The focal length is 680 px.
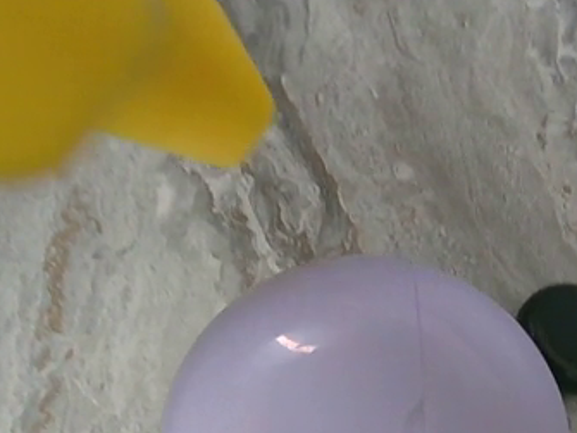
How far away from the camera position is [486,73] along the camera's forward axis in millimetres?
377

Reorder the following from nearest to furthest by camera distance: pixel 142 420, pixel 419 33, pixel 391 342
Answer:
pixel 391 342 < pixel 142 420 < pixel 419 33

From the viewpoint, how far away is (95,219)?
0.309m

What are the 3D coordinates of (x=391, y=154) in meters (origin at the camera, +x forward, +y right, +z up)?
(0.340, 0.053, 0.031)

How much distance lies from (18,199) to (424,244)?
185 mm

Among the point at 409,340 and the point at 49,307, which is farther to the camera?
the point at 49,307

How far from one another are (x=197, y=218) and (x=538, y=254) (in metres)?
0.160

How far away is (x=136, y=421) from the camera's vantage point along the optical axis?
0.259 m

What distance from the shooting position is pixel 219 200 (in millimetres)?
318

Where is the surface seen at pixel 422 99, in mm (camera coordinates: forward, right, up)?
(362, 73, 63)

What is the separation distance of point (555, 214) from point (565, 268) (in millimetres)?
31

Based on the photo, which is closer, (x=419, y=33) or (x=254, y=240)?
(x=254, y=240)

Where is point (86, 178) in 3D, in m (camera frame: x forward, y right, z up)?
(0.322, -0.092, 0.017)

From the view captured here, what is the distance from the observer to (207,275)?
29.6cm

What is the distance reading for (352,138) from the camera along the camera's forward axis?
1.127 feet

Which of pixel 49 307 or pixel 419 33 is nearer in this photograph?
pixel 49 307

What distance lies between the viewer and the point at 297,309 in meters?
0.078

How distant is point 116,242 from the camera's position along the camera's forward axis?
303 millimetres

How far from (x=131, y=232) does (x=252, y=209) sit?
0.054 metres

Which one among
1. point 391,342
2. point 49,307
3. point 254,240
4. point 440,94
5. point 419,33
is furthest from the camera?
point 419,33

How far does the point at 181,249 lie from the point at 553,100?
0.221 metres

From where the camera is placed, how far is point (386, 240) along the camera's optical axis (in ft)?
1.018

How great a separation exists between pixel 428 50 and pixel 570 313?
0.181 m
